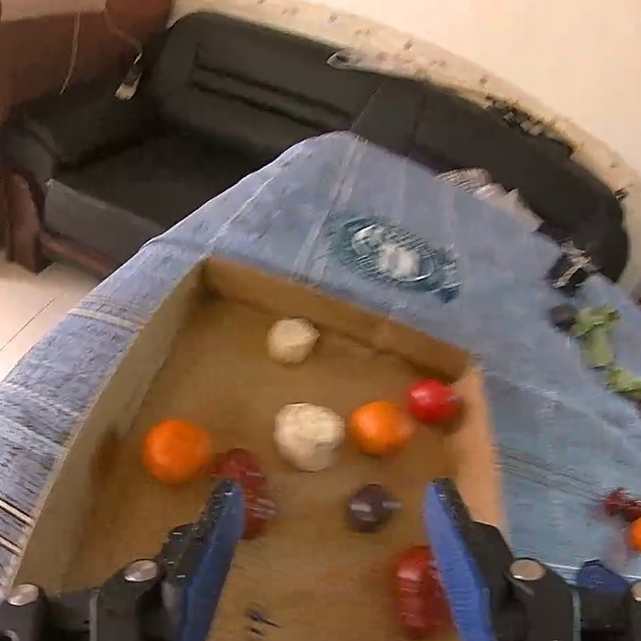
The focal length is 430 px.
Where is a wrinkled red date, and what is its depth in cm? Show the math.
Location: (239, 464)
Edges: (228, 451), (264, 527)
Apparent span = sqrt((264 - 228)**2 + (527 - 451)**2) = 84 px
True span ~ 3.9 cm
Distance from the camera = focal length * true span / apparent span = 430 * 3.9 / 84 = 20.0 cm
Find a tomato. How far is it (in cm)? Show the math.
Location: (431, 399)
Edges: (407, 401), (458, 401)
Apparent span = 458 - 407 = 51 px
True span ~ 3.5 cm
Distance from the camera = focal length * true span / apparent span = 430 * 3.5 / 51 = 29.5 cm
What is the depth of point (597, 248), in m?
1.22
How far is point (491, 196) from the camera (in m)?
0.94
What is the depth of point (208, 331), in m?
0.27
